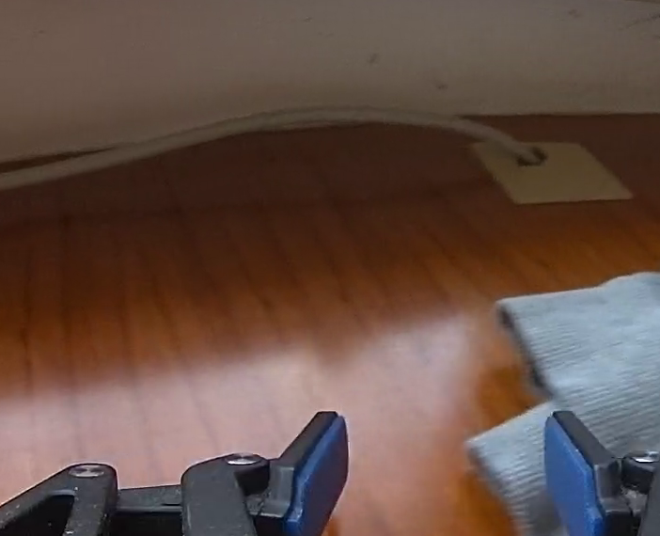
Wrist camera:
Q1. How far away from the viewer does the spot at [187, 260] sit?
A1. ~24.8cm

Q2. At what distance from the camera does the spot at [459, 485] appear?
A2. ~18.1cm

Q3. How far off is the spot at [536, 457] from whoever took this picture?
A3. ~16.3cm

Q4. Who's closer to the camera, the spot at [419, 71] or the spot at [579, 240]?
A4. the spot at [579, 240]

Q5. From the camera, how far is the spot at [149, 119]?
A5. ~30.7cm

Q6. Give the depth of the spot at [75, 68] relative to the camera.
A6. ~28.0cm

